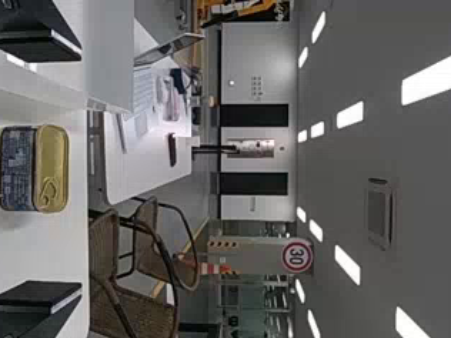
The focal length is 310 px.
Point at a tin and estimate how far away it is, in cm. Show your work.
Position in the image: (33, 147)
Edges: (31, 209), (33, 127)
Span in pixels = sqrt((33 - 31)**2 + (209 - 127)**2) = 82 px
True span ~ 9.6 cm
Distance = focal length * true span / span in pixels = 310 * 9.6 / 82 = 36.3 cm
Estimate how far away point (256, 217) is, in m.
8.346
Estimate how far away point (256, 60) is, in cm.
798.4
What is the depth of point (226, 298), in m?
7.728
